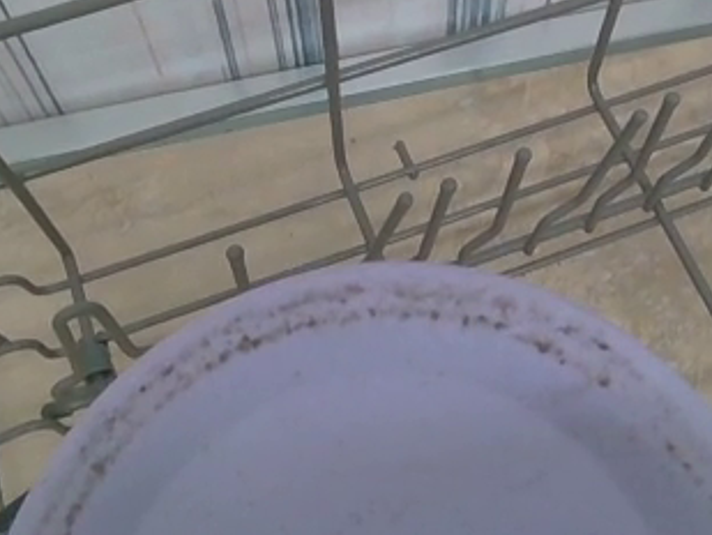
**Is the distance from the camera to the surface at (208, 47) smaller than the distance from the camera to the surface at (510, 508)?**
No.

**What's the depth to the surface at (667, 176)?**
34.2 cm.

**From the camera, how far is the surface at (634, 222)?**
38.4 cm.

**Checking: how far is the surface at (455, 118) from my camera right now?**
41.0 cm.

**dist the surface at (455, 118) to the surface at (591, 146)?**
6.3 cm.

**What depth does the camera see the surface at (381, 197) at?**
39.5 cm.

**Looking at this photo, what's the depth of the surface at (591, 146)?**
40.0 cm.

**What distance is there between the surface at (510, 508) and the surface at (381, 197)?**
32.2 cm.

